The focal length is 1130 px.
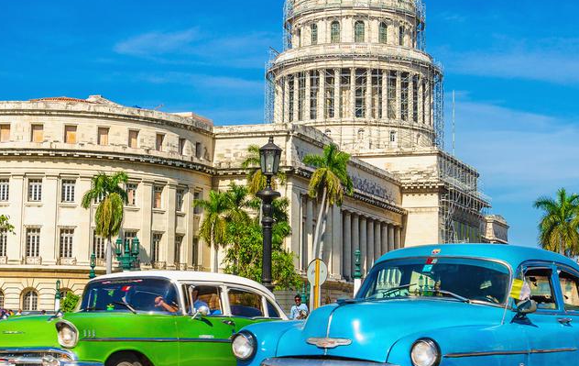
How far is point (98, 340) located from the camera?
13.6 meters

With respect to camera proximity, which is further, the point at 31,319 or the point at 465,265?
the point at 31,319

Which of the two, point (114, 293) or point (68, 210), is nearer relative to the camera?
point (114, 293)

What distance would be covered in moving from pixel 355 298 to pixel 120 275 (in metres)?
5.74

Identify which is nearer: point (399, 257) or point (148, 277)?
point (399, 257)

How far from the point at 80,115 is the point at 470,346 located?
72.3 metres

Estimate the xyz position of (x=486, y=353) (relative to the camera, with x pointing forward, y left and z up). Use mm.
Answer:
(8751, -1524, -1321)

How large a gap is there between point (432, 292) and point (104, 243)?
7042 cm

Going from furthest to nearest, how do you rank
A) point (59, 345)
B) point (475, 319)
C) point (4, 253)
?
point (4, 253), point (59, 345), point (475, 319)

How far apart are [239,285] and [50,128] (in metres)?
64.3

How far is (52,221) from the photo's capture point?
77392mm

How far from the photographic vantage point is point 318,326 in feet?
28.9

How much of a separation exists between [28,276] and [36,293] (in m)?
1.29

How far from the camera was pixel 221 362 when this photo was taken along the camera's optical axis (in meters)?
15.1

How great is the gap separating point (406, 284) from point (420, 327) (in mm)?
1409

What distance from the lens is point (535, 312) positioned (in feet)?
32.4

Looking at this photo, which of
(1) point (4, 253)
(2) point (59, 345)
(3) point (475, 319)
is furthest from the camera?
(1) point (4, 253)

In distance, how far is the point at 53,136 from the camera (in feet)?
256

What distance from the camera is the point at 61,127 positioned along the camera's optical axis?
78.3 m

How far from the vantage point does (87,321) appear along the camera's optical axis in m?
13.5

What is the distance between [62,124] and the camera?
78.3 m

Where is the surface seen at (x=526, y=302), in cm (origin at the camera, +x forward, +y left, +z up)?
(951, -200, -100)

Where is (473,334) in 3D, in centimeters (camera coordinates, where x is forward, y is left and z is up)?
(872, -142, -117)
